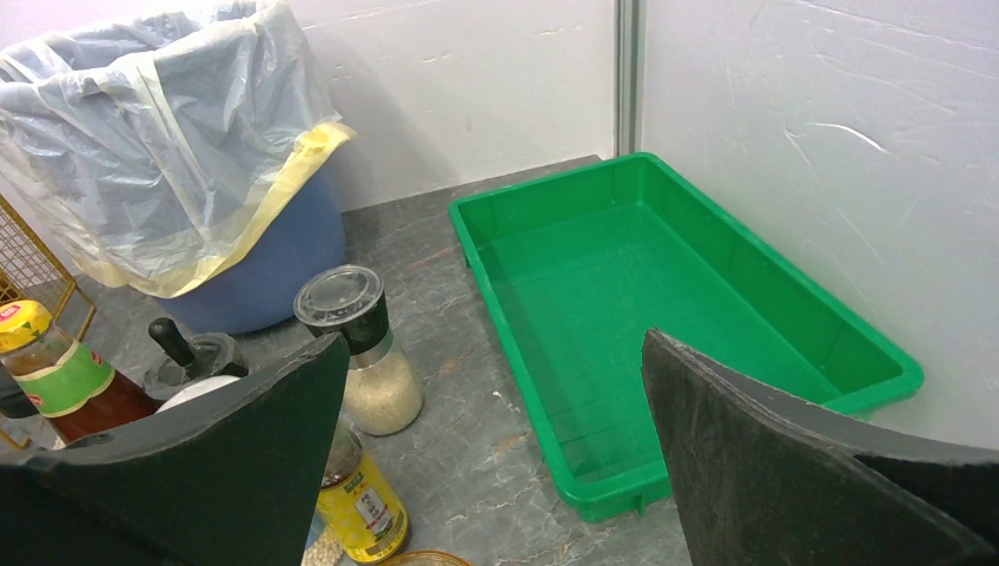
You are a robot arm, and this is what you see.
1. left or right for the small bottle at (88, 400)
Left.
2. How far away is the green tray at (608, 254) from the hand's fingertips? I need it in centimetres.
42.3 cm.
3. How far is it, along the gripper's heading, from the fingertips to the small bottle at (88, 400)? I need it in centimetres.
6.0 cm.
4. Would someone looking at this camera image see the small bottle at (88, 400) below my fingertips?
Yes.
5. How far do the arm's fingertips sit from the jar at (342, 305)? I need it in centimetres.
21.7 cm.
